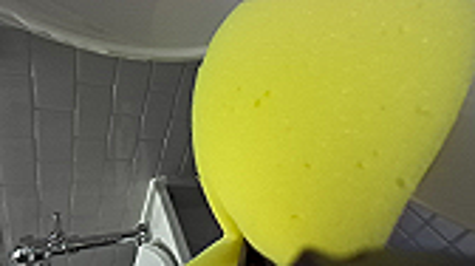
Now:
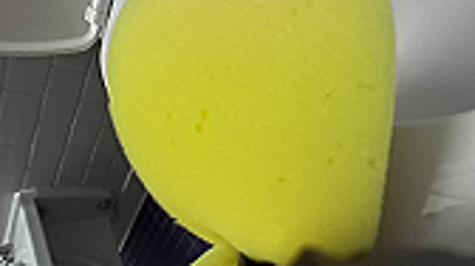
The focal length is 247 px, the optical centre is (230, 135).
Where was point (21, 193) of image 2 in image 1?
[156, 180]
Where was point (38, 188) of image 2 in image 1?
[168, 176]
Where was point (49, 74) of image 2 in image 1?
[182, 75]
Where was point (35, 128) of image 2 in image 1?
[168, 124]
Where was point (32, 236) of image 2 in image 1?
[168, 216]
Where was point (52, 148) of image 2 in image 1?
[179, 142]
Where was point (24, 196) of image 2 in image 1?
[158, 183]
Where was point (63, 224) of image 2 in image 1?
[184, 209]
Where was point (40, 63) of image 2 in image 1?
[176, 66]
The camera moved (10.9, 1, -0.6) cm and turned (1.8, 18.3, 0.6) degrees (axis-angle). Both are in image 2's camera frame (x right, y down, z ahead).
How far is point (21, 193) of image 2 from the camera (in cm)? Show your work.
Match in image 1: (156, 180)
Lens distortion: small
With the camera's turn undone = (156, 180) rotated by (-1.8, -18.3, -0.6) degrees = (57, 198)
Parallax in x = 57 − 21 = 36 px
Pixels from centre = 57 − 230 = -173 px
Depth = (focal length × move right − pixels from centre × move ahead) / parallax = (247 × 10.9 − (-173) × (-0.6)) / 36 = (2692.3 − 103.8) / 36 = 2588.5 / 36 = 71.9 cm
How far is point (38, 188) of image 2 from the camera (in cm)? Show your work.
Match in image 1: (168, 176)
Lens distortion: small
With the camera's turn undone = (168, 176) rotated by (-1.8, -18.3, -0.6) degrees = (73, 192)
Parallax in x = 73 − 38 = 35 px
Pixels from centre = 73 − 230 = -157 px
Depth = (focal length × move right − pixels from centre × move ahead) / parallax = (247 × 10.9 − (-157) × (-0.6)) / 35 = (2692.3 − 94.2) / 35 = 2598.1 / 35 = 74.2 cm
